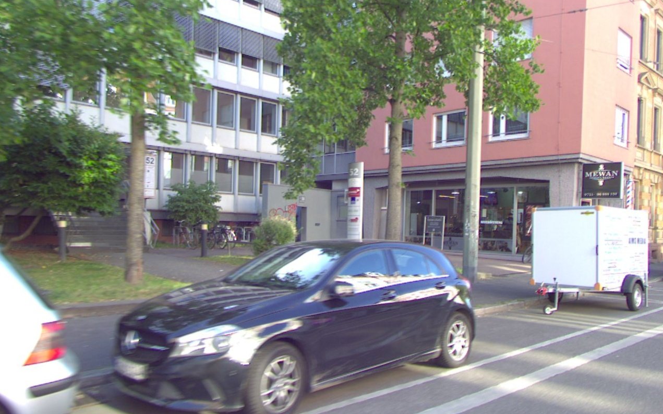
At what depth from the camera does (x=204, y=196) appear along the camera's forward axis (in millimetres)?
23087

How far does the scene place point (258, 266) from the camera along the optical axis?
567 centimetres

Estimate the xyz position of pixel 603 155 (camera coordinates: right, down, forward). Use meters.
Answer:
(10.30, -1.86, 20.66)

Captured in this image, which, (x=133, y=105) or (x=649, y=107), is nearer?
(x=133, y=105)

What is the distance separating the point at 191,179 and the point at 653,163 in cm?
2117

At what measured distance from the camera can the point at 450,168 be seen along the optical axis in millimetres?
23296

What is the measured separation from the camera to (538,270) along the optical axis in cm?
1113

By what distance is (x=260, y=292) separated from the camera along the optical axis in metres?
4.53

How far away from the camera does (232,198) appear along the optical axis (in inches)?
1074

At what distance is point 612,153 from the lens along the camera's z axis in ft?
69.4

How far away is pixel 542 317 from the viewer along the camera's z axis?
966 cm

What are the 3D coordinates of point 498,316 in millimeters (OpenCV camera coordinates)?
(2998, 1919, 9549)

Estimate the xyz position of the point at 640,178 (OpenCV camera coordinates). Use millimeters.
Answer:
(14308, -1274, 25318)

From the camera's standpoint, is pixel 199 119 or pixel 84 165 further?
pixel 199 119

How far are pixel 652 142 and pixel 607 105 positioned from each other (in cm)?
672

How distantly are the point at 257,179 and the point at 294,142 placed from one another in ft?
48.5

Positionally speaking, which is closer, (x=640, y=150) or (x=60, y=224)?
(x=60, y=224)

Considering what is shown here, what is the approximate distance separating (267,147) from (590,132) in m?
15.9

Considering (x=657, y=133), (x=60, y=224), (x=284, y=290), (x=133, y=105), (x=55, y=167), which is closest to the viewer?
(x=284, y=290)

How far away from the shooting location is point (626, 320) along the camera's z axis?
30.8 feet

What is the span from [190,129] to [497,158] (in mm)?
14327

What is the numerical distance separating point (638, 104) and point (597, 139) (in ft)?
15.9

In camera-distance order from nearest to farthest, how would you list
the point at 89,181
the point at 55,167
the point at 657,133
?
1. the point at 55,167
2. the point at 89,181
3. the point at 657,133
